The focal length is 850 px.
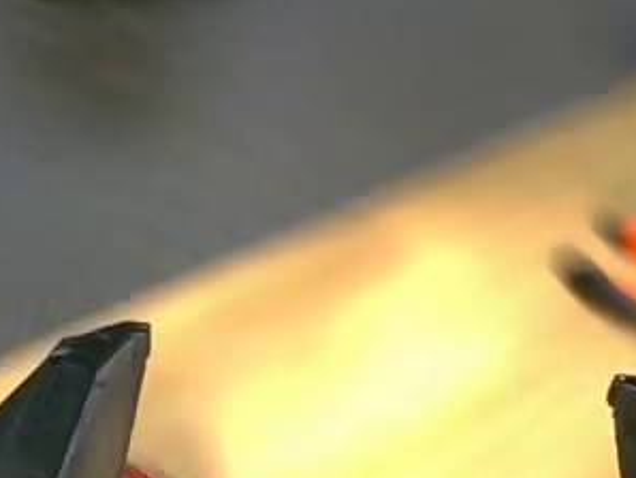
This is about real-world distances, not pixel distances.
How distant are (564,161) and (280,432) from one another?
0.24m

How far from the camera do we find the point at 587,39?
44.9 cm

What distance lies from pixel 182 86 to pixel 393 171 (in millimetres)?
131

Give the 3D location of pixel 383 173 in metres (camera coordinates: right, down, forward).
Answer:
(0.031, -0.030, 0.404)

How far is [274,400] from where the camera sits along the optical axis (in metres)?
0.35

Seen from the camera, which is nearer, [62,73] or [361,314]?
[62,73]

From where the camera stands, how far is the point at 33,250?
30.4 centimetres

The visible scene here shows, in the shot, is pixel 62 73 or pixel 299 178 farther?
pixel 299 178

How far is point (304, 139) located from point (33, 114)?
0.389 feet

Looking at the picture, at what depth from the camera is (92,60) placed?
0.28 m

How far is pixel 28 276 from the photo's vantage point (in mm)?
308

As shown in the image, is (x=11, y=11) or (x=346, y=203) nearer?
(x=11, y=11)

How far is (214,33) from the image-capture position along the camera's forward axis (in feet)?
1.00

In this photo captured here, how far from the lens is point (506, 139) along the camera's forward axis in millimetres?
450

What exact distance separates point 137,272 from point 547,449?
0.18 meters

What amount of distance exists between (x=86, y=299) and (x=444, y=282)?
0.17 meters

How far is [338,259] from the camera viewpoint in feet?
1.36

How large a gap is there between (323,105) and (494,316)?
12.3cm

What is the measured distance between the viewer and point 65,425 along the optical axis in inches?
3.75

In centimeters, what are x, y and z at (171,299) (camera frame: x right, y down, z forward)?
(-6.3, 2.7, 36.7)

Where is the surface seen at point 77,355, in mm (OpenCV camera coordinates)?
(-31, 15, 109)
